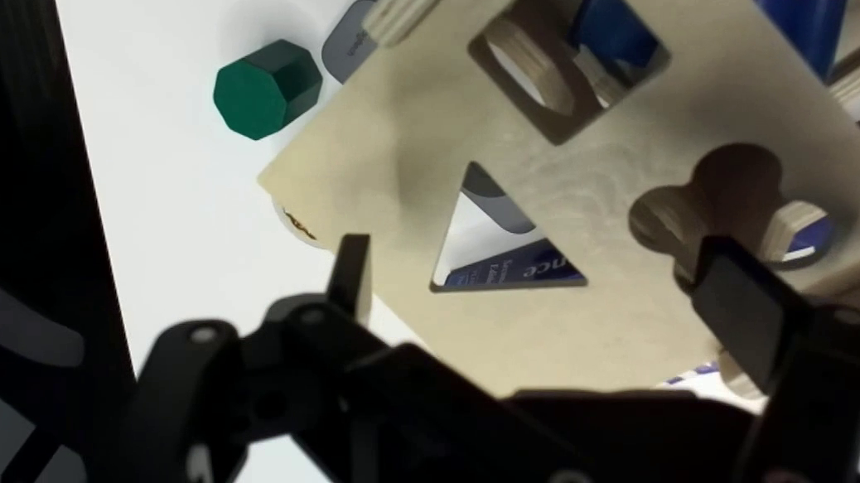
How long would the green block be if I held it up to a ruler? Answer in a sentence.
It measures roughly 0.052 m.
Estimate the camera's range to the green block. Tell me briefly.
0.280 m, roughly.
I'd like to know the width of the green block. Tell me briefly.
Approximately 0.036 m.
